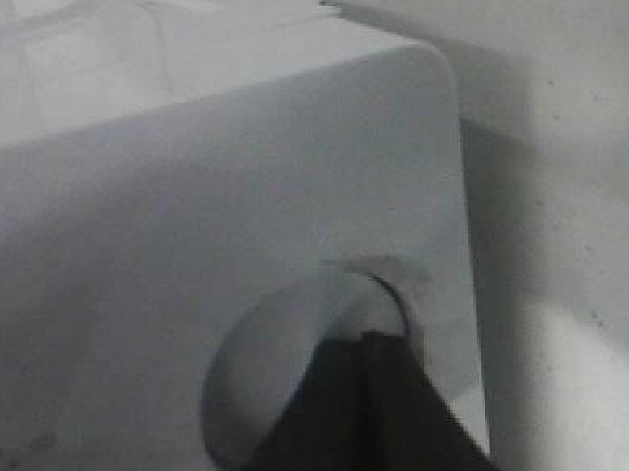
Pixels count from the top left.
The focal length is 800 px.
What's the camera's distance to the spot at pixel (345, 28)? I need it in cm. Roughly is fine. Answer: 13 cm.
What's the distance to the spot at pixel (468, 12) from the camera position? I need it in cm. Roughly is fine. Answer: 14 cm.
The spot at pixel (402, 216) vs the spot at pixel (505, 183), which is nearer the lens? Answer: The spot at pixel (402, 216).
Depth of the spot at pixel (607, 270) from the viewer? I need it in cm. Roughly is fine. Answer: 12 cm.
